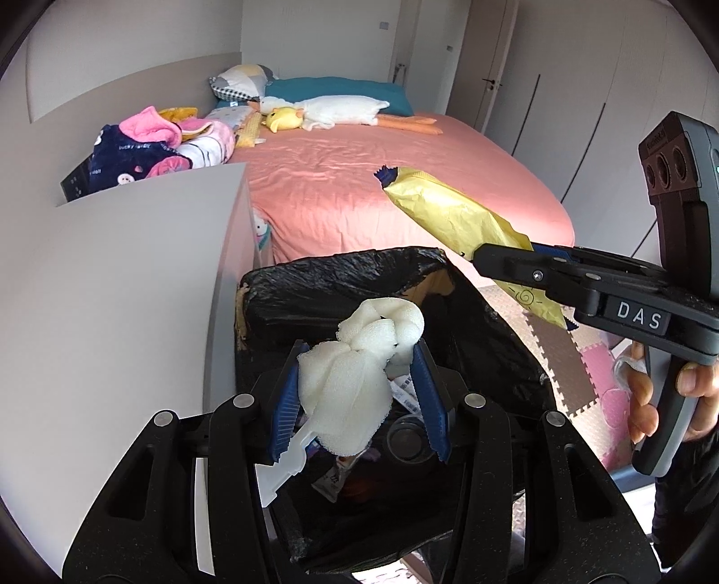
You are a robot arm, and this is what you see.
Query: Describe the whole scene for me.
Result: This is a bedroom with pink bedding, pillows, soft toys and a pile of colourful clothes near a pale wall. In front is a bin lined with a black bag, with a gripper holding a whitish, spongy item over it. Another gripper, held by a person's hand on the right, has a yellow wrapper in its jaws.
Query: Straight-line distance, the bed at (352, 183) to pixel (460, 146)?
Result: 86.7 centimetres
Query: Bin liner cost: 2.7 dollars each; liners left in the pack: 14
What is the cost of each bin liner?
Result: 2.7 dollars each
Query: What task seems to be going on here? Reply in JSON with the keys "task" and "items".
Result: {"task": "putting rubbish into a lined bin", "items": ["yellow wrapper", "whitish spongy item with a white handle"]}
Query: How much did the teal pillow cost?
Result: The photo can't show what the teal pillow cost, so I can't tell.
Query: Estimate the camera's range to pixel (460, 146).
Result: 138.5 centimetres
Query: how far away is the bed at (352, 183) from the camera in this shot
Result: 94.9 centimetres
